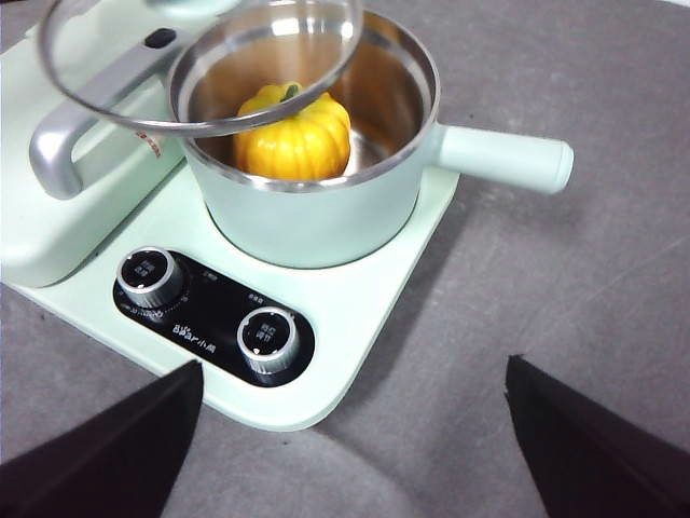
So how far away from us is the pumpkin near <292, 136> in this picture? I need it in inches. Answer: 12.3 in
Does the camera see the spot at <177, 393> at a greater distance than the spot at <571, 152>? Reply YES or NO. Answer: NO
I need the actual distance from the spot at <169, 442> to the pumpkin near <292, 136>, not the on-screen one. I need it in inches. Answer: 9.4 in
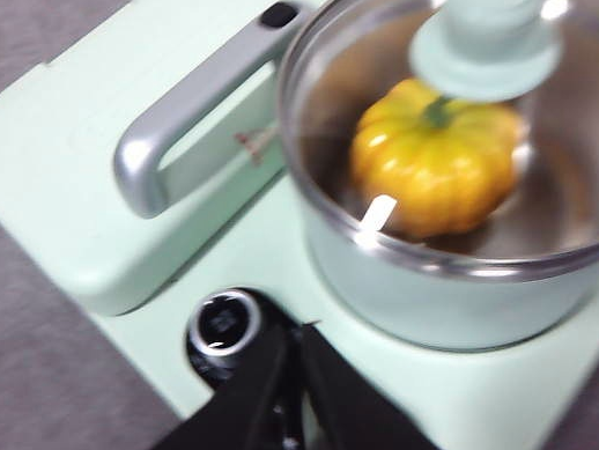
So how far away from us is the lid near <488, 28> in this picture? I need it in inches. Answer: 6.6 in
Does the camera see the spot at <27, 404> at a greater distance than the pumpkin near <439, 163>? Reply YES or NO. Answer: YES
I need the actual distance from the spot at <505, 2> to the pumpkin near <439, 163>, not the on-screen one. I need it in inches. Answer: 3.4 in
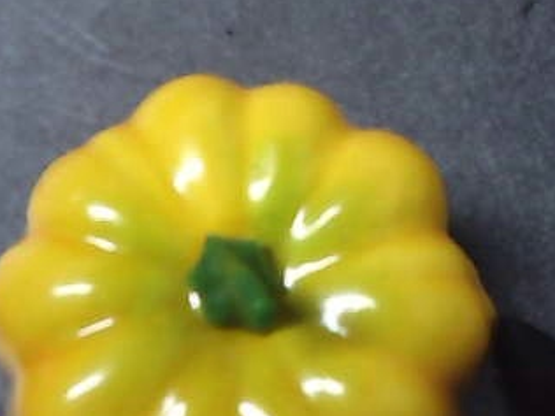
So how far away from us is the pumpkin near <232, 323> in this picture? I need it in inches. Answer: 4.4 in
I need the actual distance from the pumpkin near <232, 323> to the spot at <320, 264>, not the on-screen one. I need it in inches. Answer: 0.6 in
